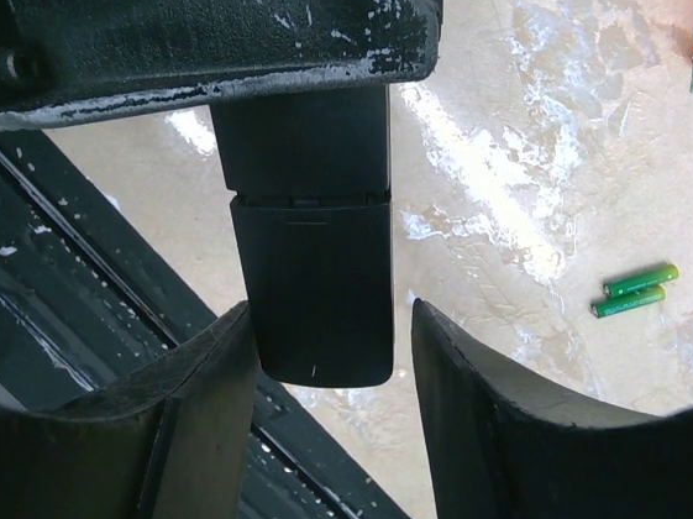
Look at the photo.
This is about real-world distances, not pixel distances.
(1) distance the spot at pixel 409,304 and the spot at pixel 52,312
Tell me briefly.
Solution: Roughly 9.4 in in a straight line.
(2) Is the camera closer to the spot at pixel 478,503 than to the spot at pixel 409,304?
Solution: Yep.
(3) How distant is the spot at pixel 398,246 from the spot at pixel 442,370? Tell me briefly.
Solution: About 8.4 in, straight-line.
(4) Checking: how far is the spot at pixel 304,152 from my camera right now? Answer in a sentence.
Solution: The depth is 4.1 in.
